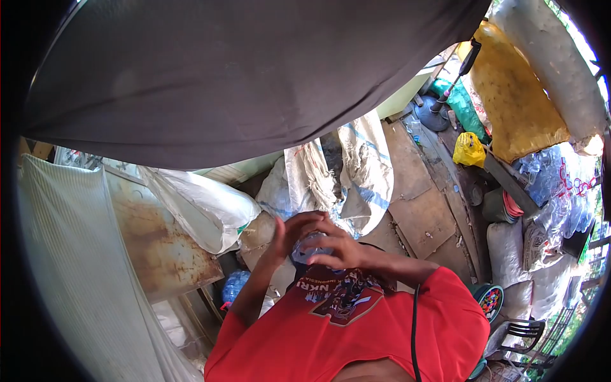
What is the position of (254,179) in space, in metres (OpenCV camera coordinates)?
(-0.528, 0.013, 1.561)

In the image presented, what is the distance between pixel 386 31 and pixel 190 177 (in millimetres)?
1097

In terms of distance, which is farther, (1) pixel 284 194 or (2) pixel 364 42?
(1) pixel 284 194

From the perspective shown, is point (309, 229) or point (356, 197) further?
point (356, 197)

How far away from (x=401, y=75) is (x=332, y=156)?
712 millimetres

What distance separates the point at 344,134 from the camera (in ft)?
3.123

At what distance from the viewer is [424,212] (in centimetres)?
138.7

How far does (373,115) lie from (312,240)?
77.1 cm

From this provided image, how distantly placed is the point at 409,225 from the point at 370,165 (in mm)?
719

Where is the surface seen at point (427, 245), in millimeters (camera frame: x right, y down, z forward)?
(863, 536, 1314)

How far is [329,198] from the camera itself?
105.1cm

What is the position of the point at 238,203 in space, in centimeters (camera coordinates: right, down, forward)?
(-44.0, 13.8, 100.1)

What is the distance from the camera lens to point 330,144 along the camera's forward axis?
4.221 feet

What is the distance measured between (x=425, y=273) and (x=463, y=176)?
1.551 metres

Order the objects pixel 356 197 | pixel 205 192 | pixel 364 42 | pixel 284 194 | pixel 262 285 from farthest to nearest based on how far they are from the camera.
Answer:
pixel 284 194
pixel 356 197
pixel 205 192
pixel 364 42
pixel 262 285

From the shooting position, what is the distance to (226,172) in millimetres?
1155

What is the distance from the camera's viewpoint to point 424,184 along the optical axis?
1437 millimetres

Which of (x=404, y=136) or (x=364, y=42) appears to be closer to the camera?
(x=364, y=42)

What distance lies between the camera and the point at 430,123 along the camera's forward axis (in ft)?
5.141

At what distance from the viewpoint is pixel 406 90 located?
123.6cm

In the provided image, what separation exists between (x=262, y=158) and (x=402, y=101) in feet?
3.847

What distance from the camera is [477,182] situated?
1442 mm

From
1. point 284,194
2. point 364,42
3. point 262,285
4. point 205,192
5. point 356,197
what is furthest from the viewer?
point 284,194
